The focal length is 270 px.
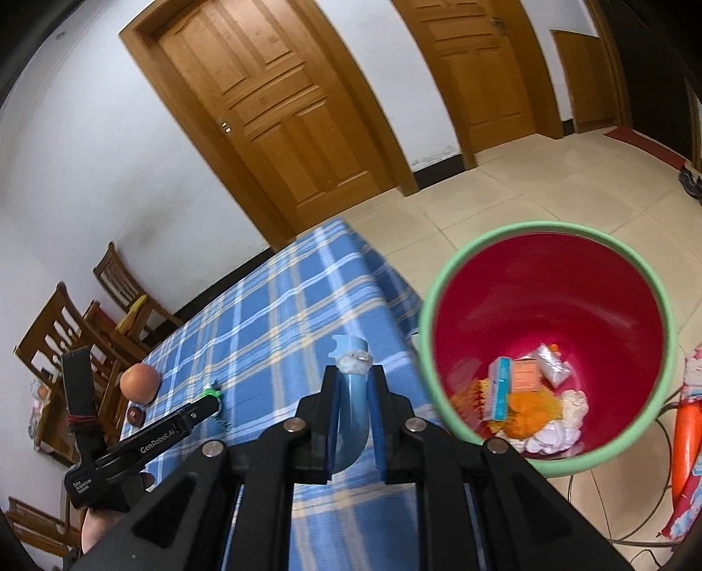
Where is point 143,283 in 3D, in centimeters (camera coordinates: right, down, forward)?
(-158.2, -16.6, 159.7)

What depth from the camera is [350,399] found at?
115 mm

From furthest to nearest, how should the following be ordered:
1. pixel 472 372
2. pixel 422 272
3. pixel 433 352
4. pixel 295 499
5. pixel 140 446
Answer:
pixel 422 272 > pixel 472 372 > pixel 433 352 > pixel 295 499 > pixel 140 446

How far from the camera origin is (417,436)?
7.2 cm

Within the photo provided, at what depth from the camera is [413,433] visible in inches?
2.90

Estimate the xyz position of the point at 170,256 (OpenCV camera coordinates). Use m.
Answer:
(-1.251, -0.337, 1.529)

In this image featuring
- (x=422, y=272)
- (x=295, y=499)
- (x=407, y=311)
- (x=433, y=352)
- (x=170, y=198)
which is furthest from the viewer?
(x=170, y=198)

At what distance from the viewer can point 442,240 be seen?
3.761ft

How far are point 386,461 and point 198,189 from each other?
1.70 meters

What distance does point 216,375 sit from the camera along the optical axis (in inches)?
11.55

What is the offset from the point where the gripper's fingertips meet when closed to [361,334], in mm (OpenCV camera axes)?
(7, -12, 99)

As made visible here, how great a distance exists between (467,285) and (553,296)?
14.3cm

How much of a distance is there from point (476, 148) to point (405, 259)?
1.17 metres

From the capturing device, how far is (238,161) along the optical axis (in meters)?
1.40

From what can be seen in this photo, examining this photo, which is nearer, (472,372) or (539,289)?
(539,289)

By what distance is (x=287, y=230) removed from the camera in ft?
5.75

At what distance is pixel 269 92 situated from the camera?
1174mm

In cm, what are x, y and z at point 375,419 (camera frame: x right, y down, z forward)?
(0.8, 4.0, 8.8)

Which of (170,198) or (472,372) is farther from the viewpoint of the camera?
(170,198)

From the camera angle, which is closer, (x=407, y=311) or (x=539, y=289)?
(x=539, y=289)

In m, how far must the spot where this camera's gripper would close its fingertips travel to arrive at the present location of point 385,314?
0.11

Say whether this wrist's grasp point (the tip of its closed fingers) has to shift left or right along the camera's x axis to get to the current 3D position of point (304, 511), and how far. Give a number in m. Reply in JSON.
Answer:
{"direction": "left", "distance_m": 0.034}

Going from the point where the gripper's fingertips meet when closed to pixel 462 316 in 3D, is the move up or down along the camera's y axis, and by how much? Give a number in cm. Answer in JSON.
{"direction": "up", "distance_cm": 2.4}

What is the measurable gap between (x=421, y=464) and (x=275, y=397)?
0.626ft

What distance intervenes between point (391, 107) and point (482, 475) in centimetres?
157.9

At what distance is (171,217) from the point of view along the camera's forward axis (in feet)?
4.47

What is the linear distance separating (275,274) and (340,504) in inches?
12.19
